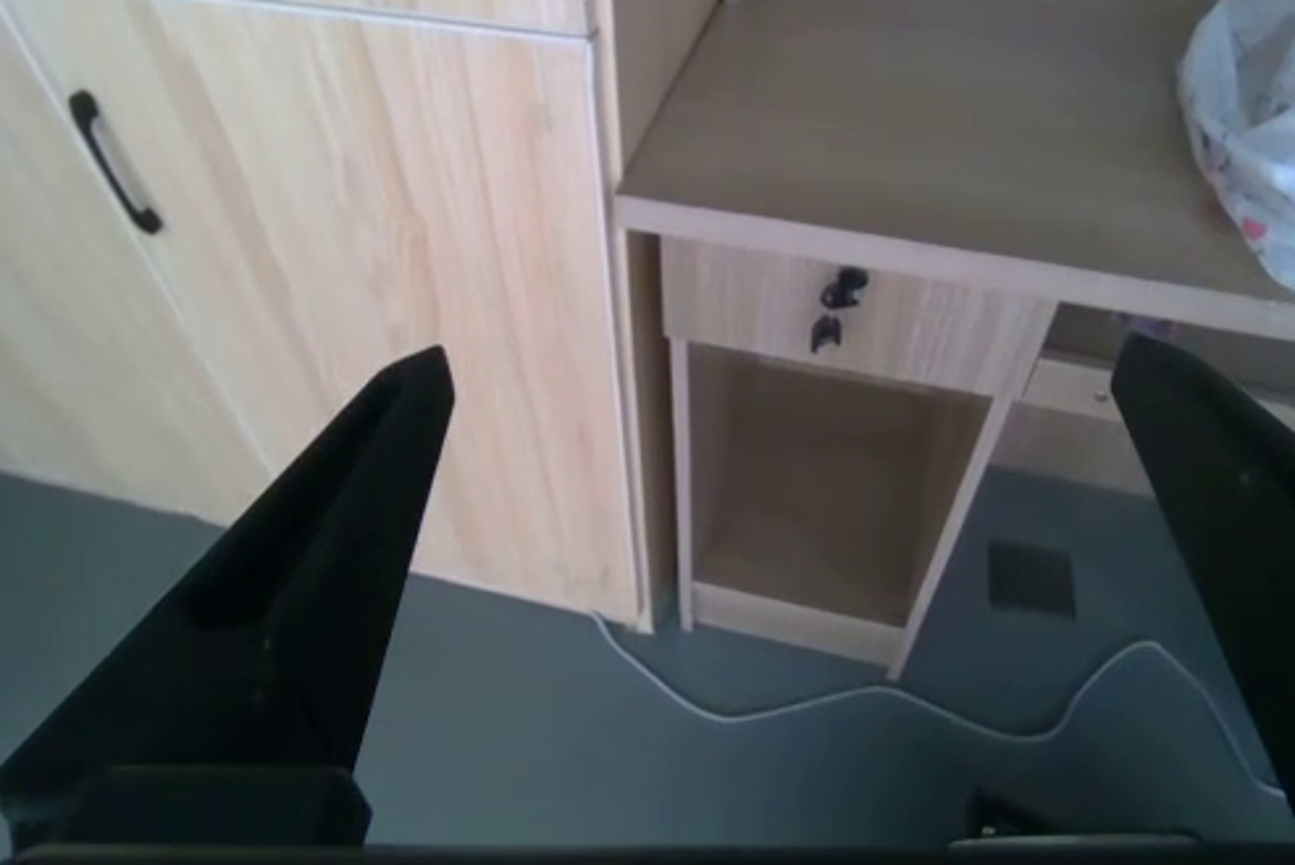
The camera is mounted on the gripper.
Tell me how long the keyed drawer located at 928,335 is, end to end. 26.4 cm
